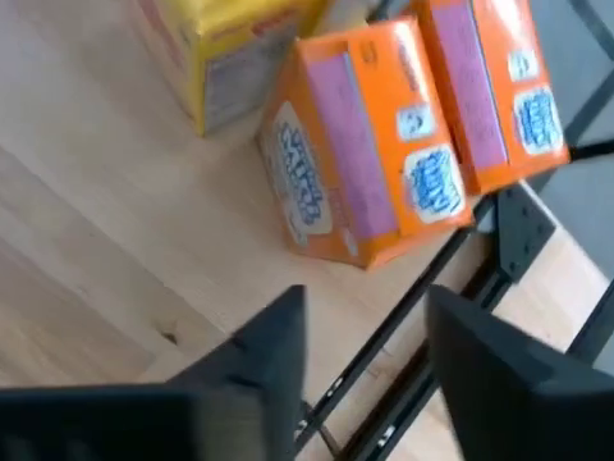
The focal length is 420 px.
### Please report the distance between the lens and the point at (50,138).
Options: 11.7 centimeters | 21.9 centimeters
21.9 centimeters

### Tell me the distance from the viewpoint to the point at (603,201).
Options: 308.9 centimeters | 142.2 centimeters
142.2 centimeters

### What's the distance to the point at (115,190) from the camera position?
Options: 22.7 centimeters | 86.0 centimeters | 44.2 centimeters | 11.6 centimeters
22.7 centimeters

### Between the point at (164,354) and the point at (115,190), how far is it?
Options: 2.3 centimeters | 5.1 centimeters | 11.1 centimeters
11.1 centimeters

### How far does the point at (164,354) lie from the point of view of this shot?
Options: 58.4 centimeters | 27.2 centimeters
27.2 centimeters

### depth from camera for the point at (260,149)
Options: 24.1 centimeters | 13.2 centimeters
24.1 centimeters

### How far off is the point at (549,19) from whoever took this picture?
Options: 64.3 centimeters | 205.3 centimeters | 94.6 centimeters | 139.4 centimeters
139.4 centimeters

